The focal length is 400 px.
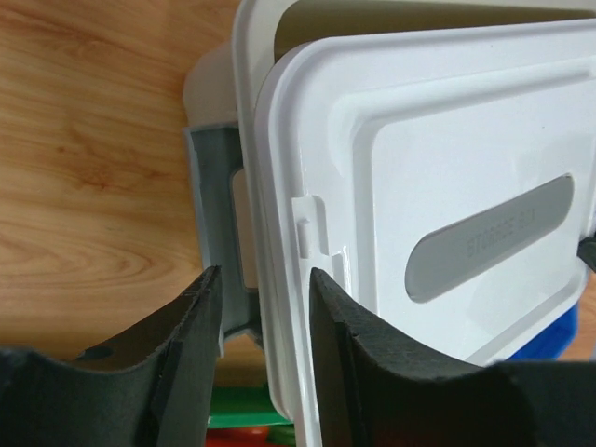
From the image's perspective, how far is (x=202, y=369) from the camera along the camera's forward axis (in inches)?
3.82

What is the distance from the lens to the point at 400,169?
0.18m

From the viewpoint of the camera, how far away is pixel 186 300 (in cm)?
10.4

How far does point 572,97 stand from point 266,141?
0.21 m

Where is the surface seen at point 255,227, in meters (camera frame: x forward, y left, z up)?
(0.157, 0.017, -0.002)

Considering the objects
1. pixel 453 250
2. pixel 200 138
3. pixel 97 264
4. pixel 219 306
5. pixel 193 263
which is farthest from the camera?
pixel 193 263

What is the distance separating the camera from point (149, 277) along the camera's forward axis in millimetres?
288

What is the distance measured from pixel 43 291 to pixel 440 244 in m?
0.24

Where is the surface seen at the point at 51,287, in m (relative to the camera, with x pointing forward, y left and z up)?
(0.251, 0.162, -0.042)

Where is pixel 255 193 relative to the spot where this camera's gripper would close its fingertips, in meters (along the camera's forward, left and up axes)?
(0.001, 0.004, 0.030)

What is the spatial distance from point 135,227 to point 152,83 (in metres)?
0.10

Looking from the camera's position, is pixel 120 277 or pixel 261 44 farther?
pixel 120 277

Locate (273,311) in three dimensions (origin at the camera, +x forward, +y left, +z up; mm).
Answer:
(168, 11, -37)

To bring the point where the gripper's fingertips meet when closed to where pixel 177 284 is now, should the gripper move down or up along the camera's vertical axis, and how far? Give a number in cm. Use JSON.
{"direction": "down", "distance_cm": 2.8}

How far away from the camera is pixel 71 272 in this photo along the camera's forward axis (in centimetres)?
25.7

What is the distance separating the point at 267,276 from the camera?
162 millimetres

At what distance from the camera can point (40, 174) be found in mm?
235

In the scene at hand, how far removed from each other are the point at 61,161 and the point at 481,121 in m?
0.24

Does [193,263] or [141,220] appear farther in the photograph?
[193,263]

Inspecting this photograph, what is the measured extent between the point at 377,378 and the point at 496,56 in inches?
7.36

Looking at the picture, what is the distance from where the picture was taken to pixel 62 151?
0.24 m

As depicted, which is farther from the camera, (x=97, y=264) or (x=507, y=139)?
(x=97, y=264)

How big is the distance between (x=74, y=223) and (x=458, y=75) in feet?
0.78

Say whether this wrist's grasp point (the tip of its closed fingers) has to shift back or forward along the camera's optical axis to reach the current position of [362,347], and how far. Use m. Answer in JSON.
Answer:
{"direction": "back", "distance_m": 0.070}

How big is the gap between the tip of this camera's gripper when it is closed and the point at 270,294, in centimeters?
1.9

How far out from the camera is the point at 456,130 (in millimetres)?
194

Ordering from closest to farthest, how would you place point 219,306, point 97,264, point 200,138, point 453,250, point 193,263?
point 219,306, point 200,138, point 453,250, point 97,264, point 193,263
